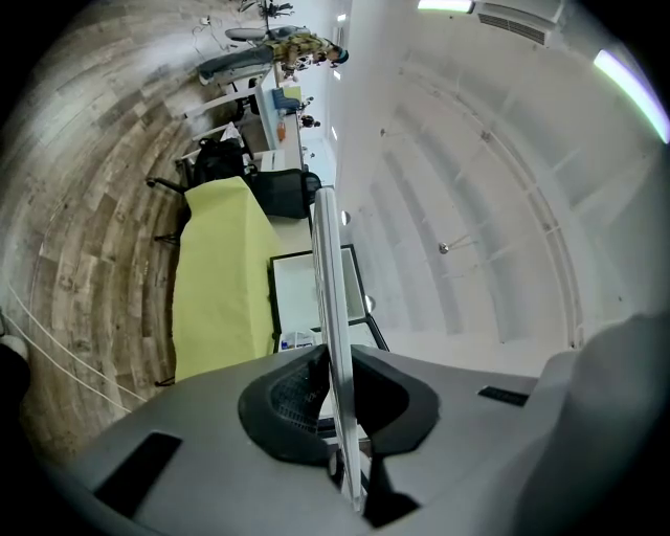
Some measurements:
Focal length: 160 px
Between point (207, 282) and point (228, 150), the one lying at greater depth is point (228, 150).
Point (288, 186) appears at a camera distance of 121.0 cm.
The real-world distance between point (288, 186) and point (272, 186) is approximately 13.3 cm.
